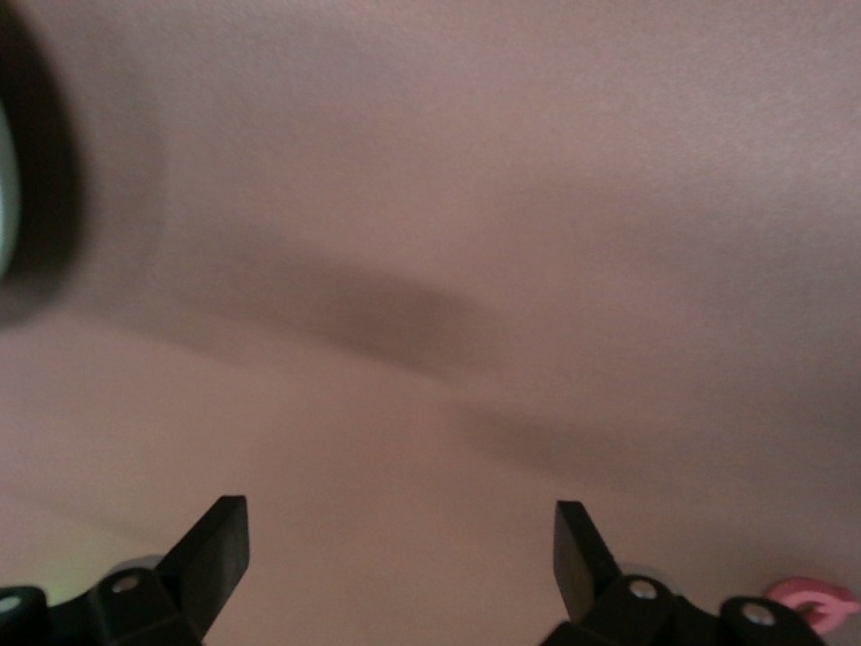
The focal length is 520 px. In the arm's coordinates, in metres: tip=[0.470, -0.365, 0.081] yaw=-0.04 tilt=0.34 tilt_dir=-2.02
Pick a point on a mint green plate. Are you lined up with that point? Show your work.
Mint green plate: pixel (10, 194)
Where the gripper would land: (438, 386)
Error right in the image ≈ -0.166 m
Error up in the image ≈ 0.093 m
Image right, in the arm's axes = (cos(yaw), sin(yaw)) = (cos(-0.04), sin(-0.04)) = (0.999, -0.040)
Image up, in the arm's axes = (-sin(yaw), cos(yaw)) = (0.040, 0.999)
Move = error right × image right + error up × image up = -0.166 × (0.999, -0.040) + 0.093 × (0.040, 0.999) = (-0.162, 0.100) m
Goal = tip + move = (0.470, -0.365) + (-0.162, 0.100) = (0.308, -0.265) m
Length of the move = √((-0.162)² + 0.100²) = 0.190 m
Lined up (within 0.02 m)? 0.190 ≥ 0.02, so no
